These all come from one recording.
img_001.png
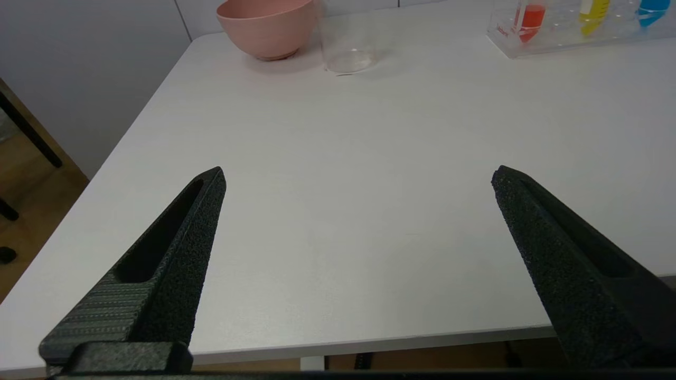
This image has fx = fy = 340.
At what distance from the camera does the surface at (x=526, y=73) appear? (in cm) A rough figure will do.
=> 40
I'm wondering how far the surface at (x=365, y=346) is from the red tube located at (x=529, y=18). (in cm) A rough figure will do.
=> 43
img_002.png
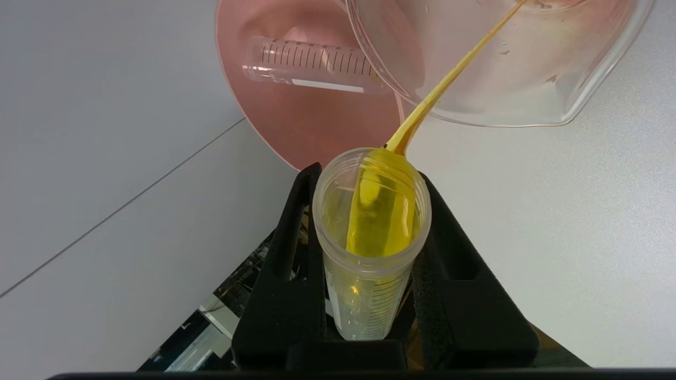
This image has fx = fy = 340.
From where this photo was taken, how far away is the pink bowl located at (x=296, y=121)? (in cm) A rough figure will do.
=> 28
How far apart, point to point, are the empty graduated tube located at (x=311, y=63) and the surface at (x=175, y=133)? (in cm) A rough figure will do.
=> 19
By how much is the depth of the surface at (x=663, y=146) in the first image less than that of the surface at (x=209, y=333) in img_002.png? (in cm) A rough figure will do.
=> 228
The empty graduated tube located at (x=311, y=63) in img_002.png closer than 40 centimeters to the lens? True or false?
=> True.
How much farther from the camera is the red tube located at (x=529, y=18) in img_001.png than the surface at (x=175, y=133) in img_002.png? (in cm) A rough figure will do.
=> 7
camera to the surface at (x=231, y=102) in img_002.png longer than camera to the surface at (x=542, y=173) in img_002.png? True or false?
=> True.
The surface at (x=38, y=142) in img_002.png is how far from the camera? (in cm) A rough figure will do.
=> 24
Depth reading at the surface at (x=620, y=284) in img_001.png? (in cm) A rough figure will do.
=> 7
